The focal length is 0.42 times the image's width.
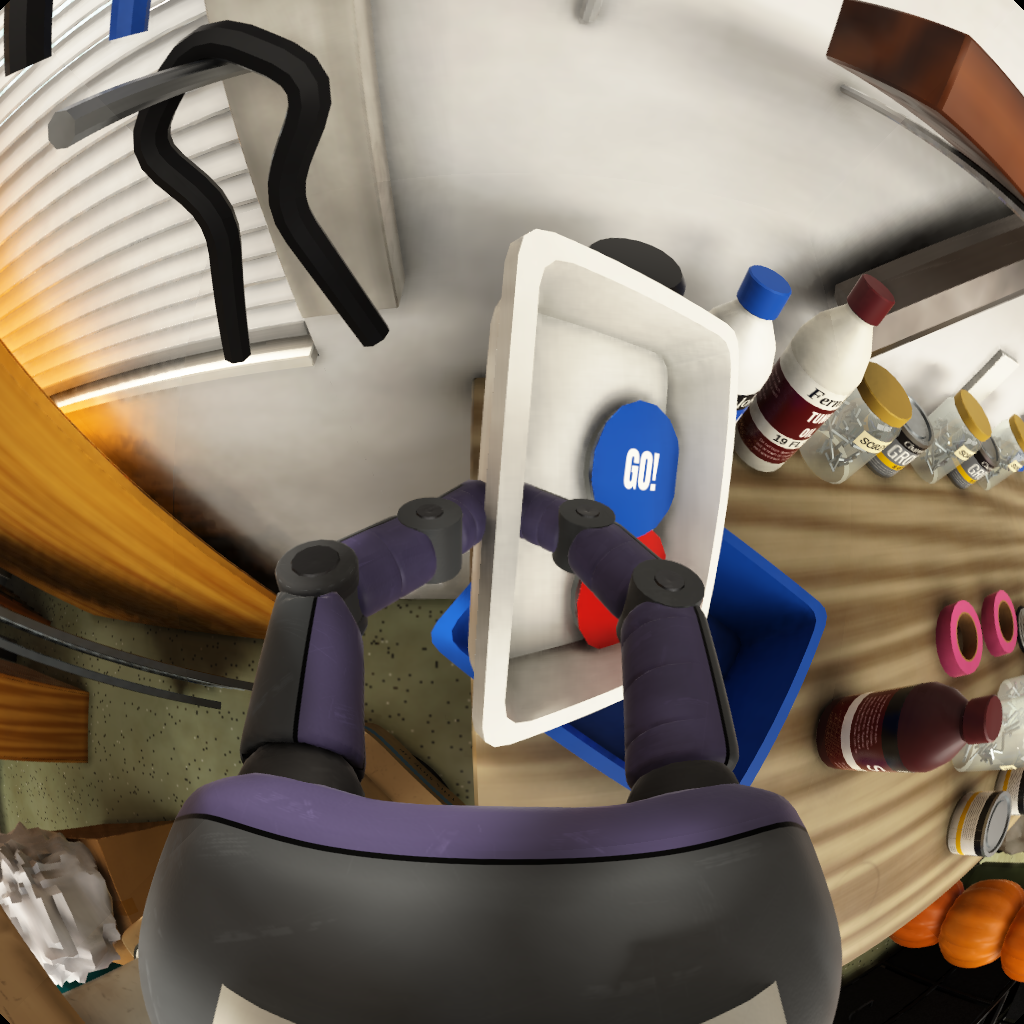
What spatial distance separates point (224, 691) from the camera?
43.59 inches

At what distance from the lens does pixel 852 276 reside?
0.27 m

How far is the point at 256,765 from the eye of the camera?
0.151 feet

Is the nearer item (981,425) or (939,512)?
(981,425)

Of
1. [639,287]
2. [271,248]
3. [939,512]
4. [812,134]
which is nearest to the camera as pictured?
[639,287]

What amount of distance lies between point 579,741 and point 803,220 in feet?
1.34

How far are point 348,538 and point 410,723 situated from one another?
47.84 inches

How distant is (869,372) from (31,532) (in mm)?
1312

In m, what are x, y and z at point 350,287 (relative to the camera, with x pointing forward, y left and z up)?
(0.180, 0.078, 0.109)

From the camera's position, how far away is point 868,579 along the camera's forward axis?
0.34 metres

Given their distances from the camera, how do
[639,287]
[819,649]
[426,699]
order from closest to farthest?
[639,287] → [819,649] → [426,699]

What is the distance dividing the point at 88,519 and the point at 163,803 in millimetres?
1233

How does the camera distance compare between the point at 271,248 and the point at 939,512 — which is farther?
the point at 939,512

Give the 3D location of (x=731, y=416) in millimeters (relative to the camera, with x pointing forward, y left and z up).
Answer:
(179, -102, 44)

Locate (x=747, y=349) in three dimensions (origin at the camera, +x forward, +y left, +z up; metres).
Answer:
(0.242, -0.155, 0.107)

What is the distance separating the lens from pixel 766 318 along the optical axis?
0.737 ft

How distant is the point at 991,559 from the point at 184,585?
144.1 cm

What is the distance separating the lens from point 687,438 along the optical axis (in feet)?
0.63

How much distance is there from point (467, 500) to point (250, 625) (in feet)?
3.88

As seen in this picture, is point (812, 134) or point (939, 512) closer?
point (812, 134)

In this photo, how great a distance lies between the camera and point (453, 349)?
0.39m

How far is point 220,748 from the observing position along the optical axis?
3.363 feet

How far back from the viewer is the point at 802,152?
0.18 metres
